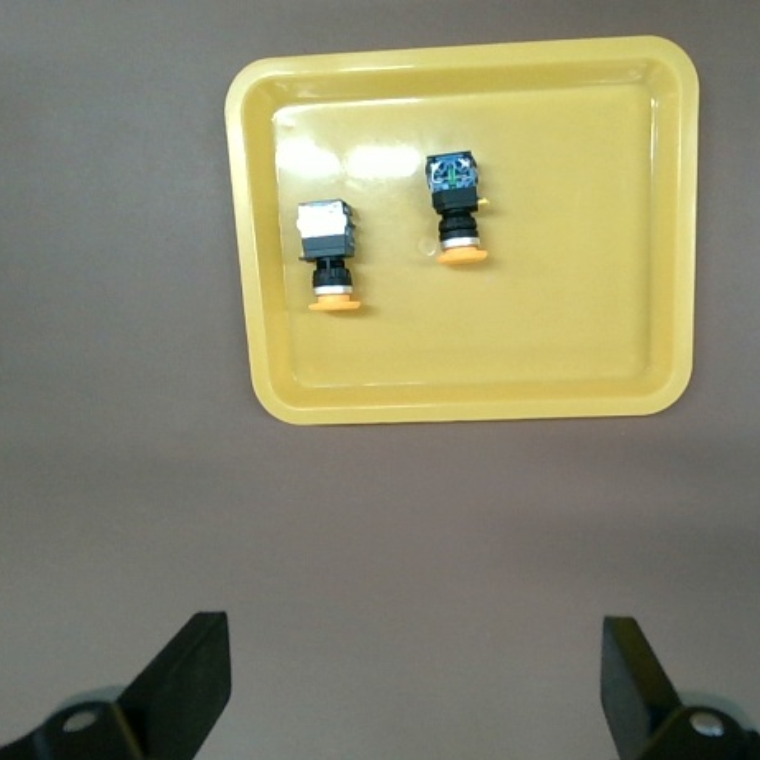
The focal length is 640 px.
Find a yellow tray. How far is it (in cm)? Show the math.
Pixel: (254, 248)
Opposite edges: (237, 240), (697, 224)
Apparent size = sqrt((697 - 237)^2 + (240 - 224)^2) = 460 px
True size ≈ 33.8 cm
Distance = focal length * true size / apparent size = 640 * 33.8 / 460 = 47.0 cm
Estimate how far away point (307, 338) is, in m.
0.51
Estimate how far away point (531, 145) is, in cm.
47.7
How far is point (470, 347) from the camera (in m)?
0.51
